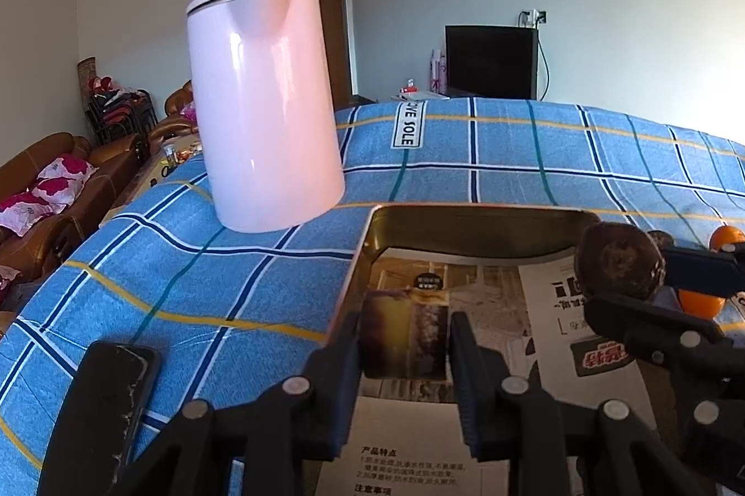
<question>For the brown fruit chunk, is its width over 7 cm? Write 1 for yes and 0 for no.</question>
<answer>0</answer>
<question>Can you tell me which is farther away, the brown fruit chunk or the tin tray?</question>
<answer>the tin tray</answer>
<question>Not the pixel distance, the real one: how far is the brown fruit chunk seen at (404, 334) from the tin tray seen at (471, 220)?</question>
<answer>13.5 cm</answer>
